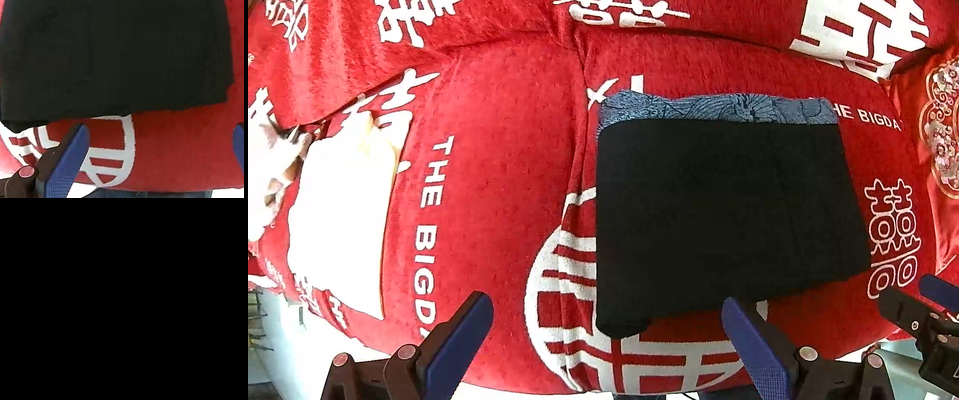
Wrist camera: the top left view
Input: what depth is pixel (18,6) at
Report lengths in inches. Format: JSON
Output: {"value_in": 9.9}
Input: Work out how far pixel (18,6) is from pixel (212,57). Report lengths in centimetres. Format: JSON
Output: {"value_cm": 23.9}
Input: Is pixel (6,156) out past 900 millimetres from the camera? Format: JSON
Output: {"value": false}
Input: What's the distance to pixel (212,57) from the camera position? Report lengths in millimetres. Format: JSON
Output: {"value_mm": 194}
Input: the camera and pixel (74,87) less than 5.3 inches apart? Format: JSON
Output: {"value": false}
